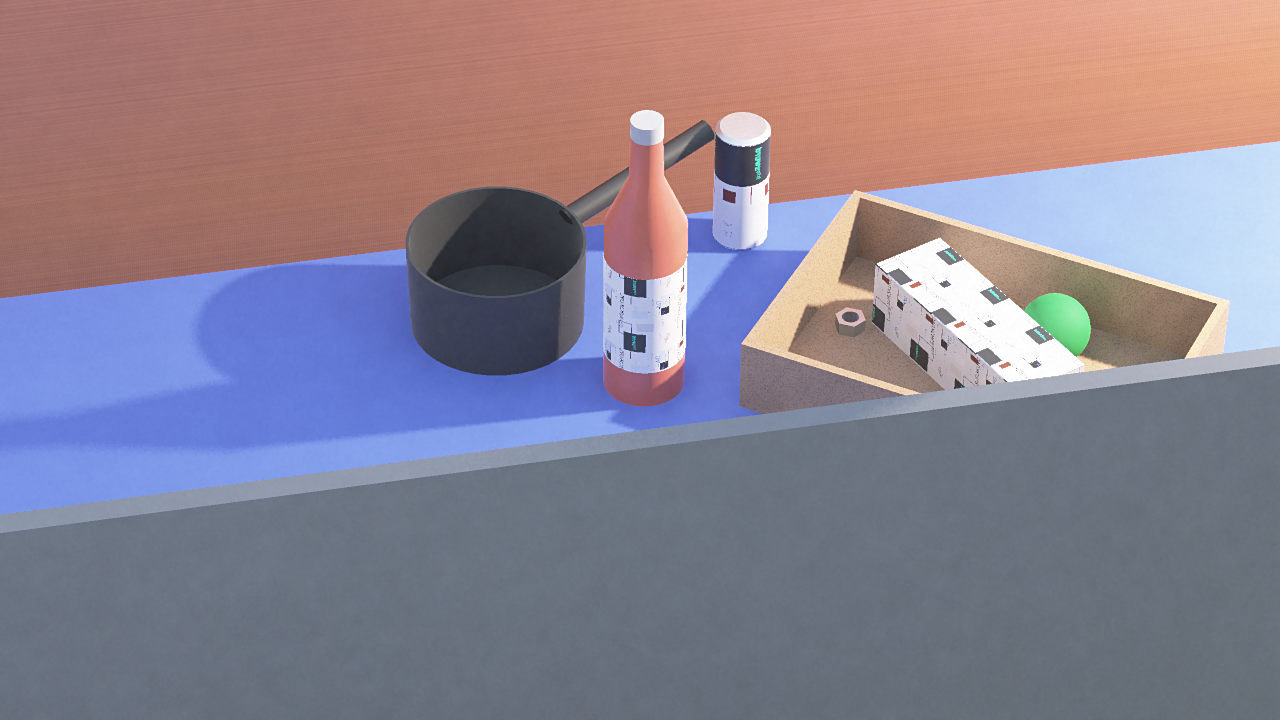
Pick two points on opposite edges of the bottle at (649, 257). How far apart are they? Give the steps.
Actual span ≈ 7.4 cm
Endpoints: (604, 257), (686, 258)
Span in the image = √((686 - 604)² + (258 - 257)²) = 82 px
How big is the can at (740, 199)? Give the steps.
Actual span ≈ 14.0 cm
Endpoints: (739, 250), (743, 112)
Span in the image = √((743 - 739)² + (250 - 112)²) = 138 px
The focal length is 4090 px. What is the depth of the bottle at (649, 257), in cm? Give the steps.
Distance from the camera = focal length · actual span / span in the image = 4090 · 7.4 / 82 = 369.1 cm
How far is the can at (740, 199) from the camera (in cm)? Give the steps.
Distance from the camera = focal length · actual span / span in the image = 4090 · 14.0 / 138 = 414.9 cm
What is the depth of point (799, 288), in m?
3.825
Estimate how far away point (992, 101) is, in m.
4.194
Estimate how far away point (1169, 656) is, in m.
3.243
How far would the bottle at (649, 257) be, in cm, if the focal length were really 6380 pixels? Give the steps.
Distance from the camera = focal length · actual span / span in the image = 6380 · 7.4 / 82 = 575.8 cm
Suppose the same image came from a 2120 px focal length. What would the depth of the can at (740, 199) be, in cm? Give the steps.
Distance from the camera = focal length · actual span / span in the image = 2120 · 14.0 / 138 = 215.1 cm
